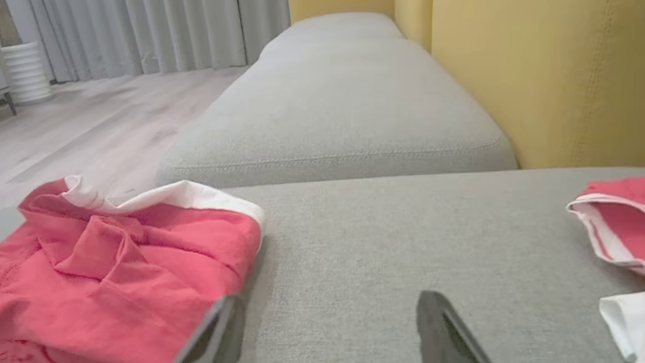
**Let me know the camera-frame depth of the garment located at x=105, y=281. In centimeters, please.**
21.3 cm.

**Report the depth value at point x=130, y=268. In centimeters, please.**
Somewhere near 22.9 cm.

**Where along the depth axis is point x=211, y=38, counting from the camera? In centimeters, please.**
Maybe 386.6 cm.

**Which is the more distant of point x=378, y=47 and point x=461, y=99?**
Point x=378, y=47 lies farther out.

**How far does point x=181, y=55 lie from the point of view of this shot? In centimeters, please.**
Roughly 391.1 cm.

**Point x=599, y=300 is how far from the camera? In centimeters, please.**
Approximately 24.1 cm.

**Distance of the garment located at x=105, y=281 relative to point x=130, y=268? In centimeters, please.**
They're about 1.7 cm apart.

